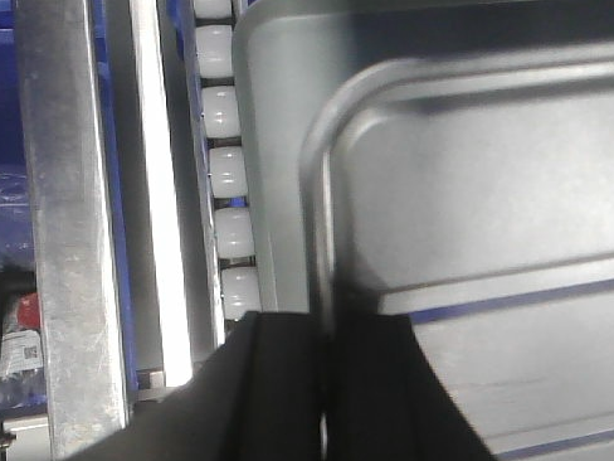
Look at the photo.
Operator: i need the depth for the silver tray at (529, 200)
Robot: 130 mm.
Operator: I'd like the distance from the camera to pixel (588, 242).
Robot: 134 mm.
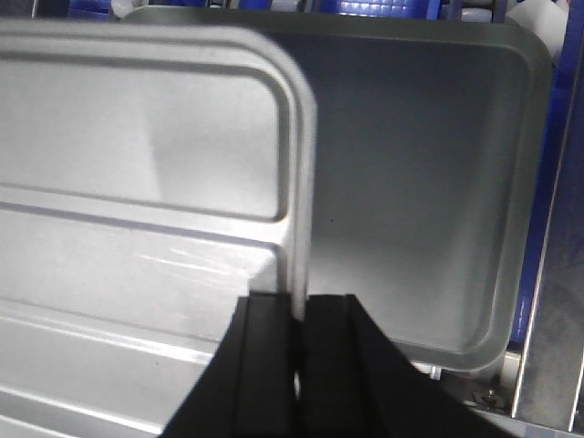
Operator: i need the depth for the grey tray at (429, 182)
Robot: 315 mm.
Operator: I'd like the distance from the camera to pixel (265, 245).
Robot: 122 mm.
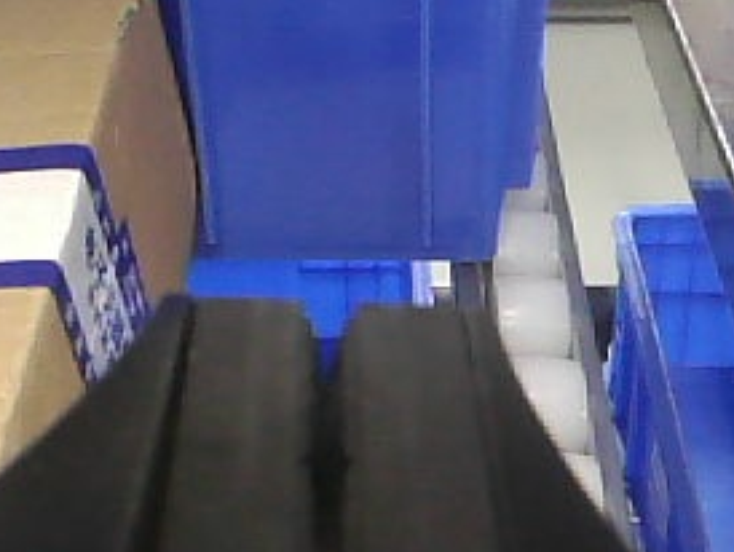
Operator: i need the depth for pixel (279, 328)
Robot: 115 mm.
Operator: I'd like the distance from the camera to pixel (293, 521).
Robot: 91 mm.
